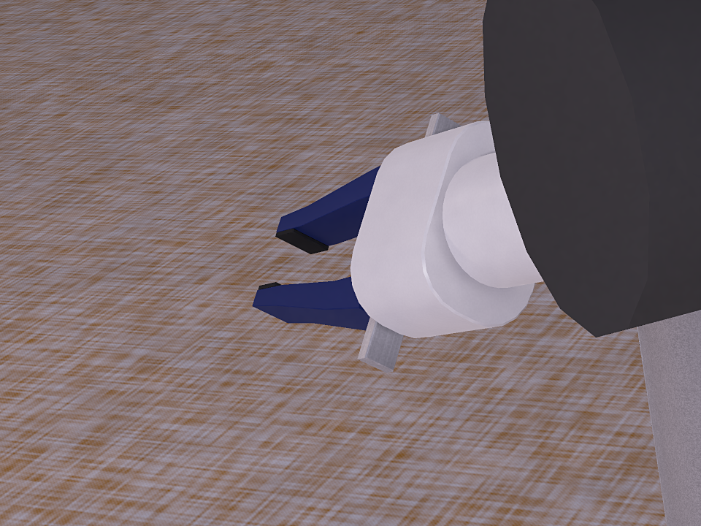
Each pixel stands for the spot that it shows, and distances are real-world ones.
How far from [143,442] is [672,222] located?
110.5 centimetres

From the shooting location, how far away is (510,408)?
1.357m

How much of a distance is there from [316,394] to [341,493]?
170mm

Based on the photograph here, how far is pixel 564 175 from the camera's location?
34.5cm

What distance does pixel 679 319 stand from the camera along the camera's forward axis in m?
0.345

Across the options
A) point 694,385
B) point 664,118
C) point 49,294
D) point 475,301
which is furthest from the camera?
point 49,294

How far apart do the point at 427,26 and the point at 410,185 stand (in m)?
1.843

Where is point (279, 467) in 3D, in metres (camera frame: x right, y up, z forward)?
(-0.050, -0.144, 1.318)

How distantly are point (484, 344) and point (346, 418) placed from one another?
0.499ft

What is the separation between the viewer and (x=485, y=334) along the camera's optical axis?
1.491m

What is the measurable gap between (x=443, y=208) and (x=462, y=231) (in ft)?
0.046

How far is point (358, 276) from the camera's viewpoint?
2.287 ft

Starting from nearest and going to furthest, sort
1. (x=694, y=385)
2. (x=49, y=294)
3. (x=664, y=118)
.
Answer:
(x=664, y=118), (x=694, y=385), (x=49, y=294)

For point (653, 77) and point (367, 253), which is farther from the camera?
point (367, 253)

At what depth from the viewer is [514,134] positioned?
366mm

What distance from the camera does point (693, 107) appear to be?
311mm

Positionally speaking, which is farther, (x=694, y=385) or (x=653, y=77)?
(x=694, y=385)

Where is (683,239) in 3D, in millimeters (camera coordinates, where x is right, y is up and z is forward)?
(56, 4, 317)

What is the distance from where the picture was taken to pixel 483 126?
2.241ft

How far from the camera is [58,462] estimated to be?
1.377 metres

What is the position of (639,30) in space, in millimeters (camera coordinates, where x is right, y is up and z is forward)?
(48, 39, 312)

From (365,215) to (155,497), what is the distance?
0.637m

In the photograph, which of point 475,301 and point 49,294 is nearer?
point 475,301
